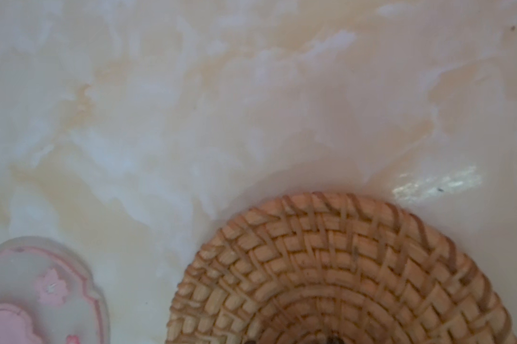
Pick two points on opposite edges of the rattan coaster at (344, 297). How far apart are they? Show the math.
Physical size ≈ 10.4 cm
Edge pixels: (167, 332), (513, 332)
Size in pixels = 513 - 167 = 346 px
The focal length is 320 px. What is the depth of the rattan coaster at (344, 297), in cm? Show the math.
Distance = focal length · physical size / size in pixels = 320 · 10.4 / 346 = 9.6 cm
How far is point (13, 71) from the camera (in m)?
0.121
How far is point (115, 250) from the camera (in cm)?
11.5
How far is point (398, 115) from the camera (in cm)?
9.4
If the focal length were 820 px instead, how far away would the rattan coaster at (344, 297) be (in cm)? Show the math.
Distance = focal length · physical size / size in pixels = 820 · 10.4 / 346 = 24.6 cm
